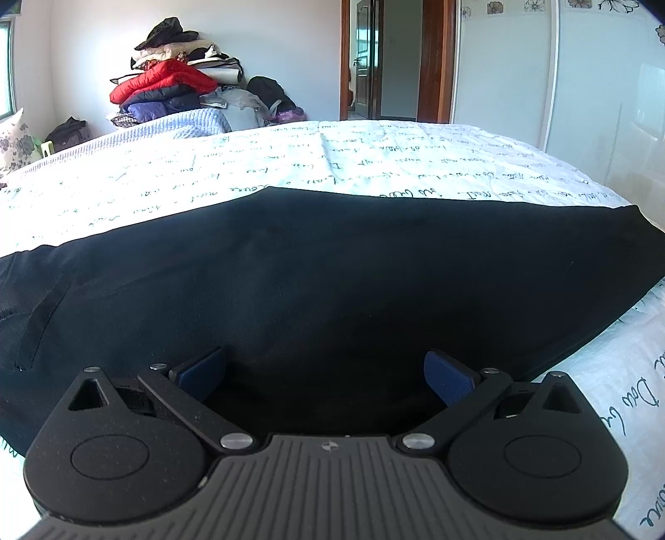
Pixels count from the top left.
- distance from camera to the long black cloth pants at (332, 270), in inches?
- 7.3 inches
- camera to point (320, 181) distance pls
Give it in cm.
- 32.5 centimetres
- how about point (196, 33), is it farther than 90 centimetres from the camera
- yes
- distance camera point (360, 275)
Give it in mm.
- 182 millimetres
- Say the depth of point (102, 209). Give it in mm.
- 301 millimetres
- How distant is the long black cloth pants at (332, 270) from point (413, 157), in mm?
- 315 millimetres
